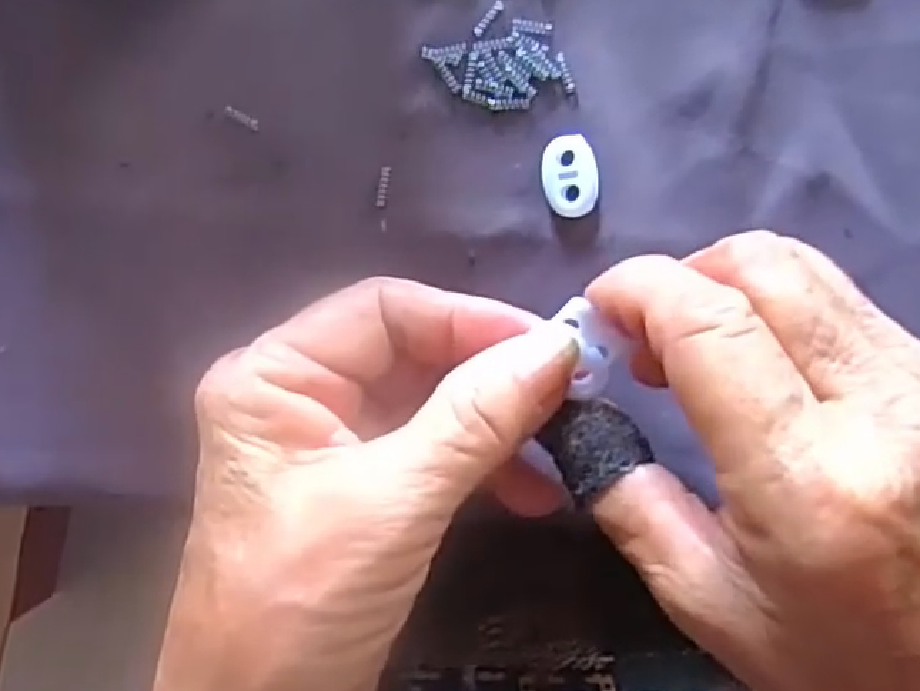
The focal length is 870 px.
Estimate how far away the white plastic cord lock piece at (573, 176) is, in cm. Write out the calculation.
Opposite edges: (569, 134), (569, 219)
Real size ≈ 2.4 cm
Apparent size = 219 - 134 = 85 px
Depth = focal length · real size / apparent size = 870 · 2.4 / 85 = 24.6 cm
